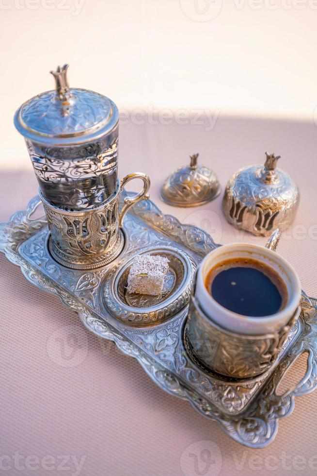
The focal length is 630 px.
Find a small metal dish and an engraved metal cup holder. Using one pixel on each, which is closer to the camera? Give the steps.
Small metal dish: pixel (147, 303), depth ≈ 43.5 cm
Engraved metal cup holder: pixel (232, 346), depth ≈ 35.8 cm
Depths: 35.8 < 43.5
Answer: engraved metal cup holder
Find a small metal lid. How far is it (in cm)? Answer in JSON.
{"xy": [66, 114], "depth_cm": 38.7}
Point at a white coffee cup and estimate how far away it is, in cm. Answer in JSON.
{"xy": [239, 319], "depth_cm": 34.6}
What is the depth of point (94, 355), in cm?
42.7
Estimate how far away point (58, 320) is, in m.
0.44
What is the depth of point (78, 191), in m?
0.41
